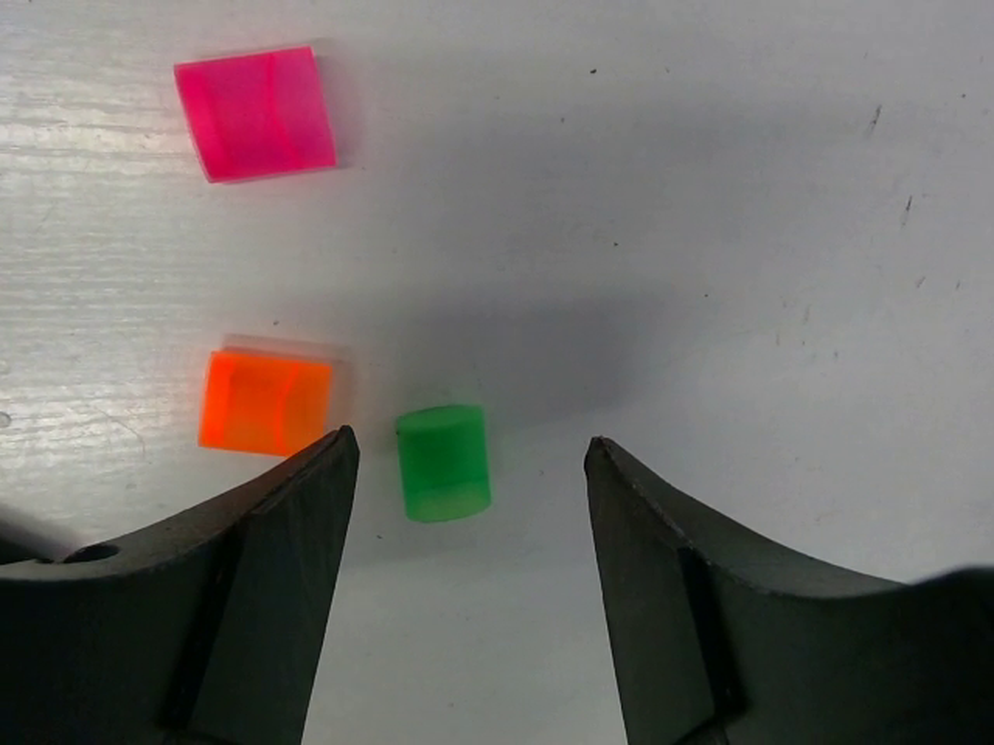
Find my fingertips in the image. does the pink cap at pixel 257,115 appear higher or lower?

Higher

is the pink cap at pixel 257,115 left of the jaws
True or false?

True

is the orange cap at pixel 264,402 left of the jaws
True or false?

True

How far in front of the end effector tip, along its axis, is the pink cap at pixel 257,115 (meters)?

Roughly 0.050 m

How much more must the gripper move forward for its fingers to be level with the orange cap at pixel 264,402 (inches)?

Roughly 0.5 in

